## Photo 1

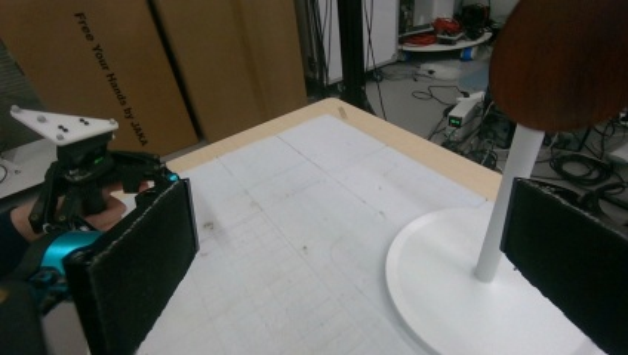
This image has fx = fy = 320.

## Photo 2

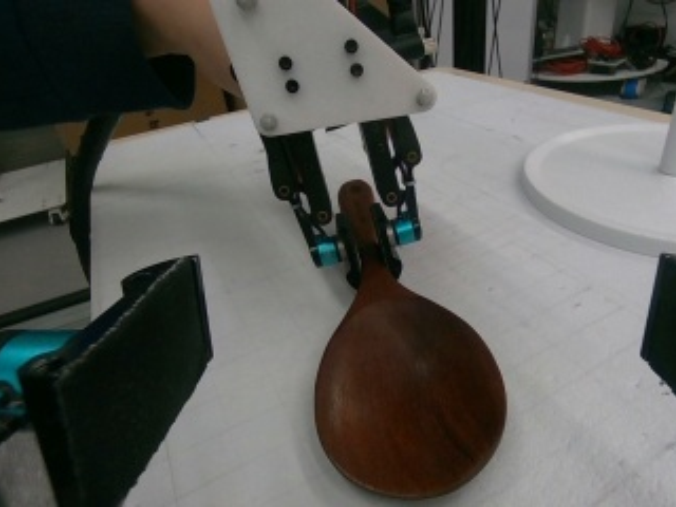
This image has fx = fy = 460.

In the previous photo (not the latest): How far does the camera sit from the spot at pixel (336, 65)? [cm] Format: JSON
{"result_cm": 216}

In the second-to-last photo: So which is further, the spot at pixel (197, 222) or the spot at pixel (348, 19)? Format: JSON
{"result": "spot at pixel (348, 19)"}

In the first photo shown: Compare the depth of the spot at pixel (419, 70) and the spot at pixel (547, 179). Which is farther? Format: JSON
{"result": "spot at pixel (419, 70)"}

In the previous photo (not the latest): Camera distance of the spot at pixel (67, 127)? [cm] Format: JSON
{"result_cm": 32}

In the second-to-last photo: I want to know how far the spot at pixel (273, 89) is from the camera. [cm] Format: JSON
{"result_cm": 205}

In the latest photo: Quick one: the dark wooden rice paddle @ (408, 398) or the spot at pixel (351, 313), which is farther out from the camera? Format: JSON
{"result": "spot at pixel (351, 313)"}

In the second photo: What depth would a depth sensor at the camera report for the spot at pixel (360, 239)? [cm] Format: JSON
{"result_cm": 26}

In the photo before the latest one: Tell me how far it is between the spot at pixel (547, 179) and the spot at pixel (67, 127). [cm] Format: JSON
{"result_cm": 165}

